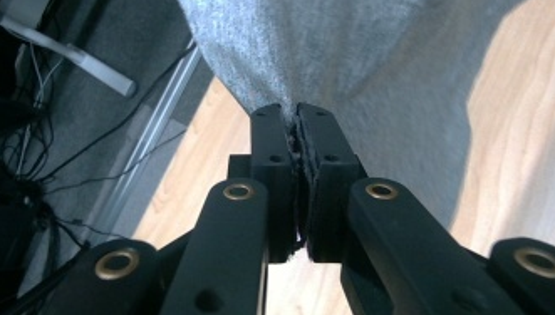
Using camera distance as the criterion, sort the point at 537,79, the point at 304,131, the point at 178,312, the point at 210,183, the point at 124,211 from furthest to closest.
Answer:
the point at 124,211 → the point at 210,183 → the point at 537,79 → the point at 304,131 → the point at 178,312

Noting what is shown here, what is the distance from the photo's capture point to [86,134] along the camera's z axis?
5.158ft

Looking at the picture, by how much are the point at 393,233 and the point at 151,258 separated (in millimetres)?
42

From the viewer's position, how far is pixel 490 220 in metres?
0.353

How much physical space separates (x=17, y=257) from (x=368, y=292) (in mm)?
1934

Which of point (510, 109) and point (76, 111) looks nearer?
point (510, 109)

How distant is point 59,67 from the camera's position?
1.728m

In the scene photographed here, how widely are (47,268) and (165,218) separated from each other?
4.489 ft

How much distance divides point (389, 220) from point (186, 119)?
1.355m

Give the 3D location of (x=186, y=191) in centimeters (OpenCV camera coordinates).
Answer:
(-12.3, 4.6, 49.2)

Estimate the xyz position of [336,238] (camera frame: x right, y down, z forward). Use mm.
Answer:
(14, 20, 92)

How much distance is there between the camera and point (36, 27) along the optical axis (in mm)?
1405

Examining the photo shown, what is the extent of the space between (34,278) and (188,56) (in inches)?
45.95

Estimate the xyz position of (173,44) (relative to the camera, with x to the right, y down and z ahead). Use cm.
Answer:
(-42.8, -46.7, 146.3)

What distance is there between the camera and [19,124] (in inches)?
67.07

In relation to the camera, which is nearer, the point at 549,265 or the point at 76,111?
the point at 549,265

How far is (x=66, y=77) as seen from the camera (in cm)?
169.3

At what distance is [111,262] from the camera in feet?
0.199

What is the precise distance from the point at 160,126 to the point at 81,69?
23.76 inches

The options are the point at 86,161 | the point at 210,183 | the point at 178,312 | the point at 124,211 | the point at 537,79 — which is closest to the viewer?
the point at 178,312

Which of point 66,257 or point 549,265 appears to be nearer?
point 549,265

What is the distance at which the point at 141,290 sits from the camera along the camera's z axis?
0.181 ft

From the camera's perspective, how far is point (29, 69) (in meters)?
1.805
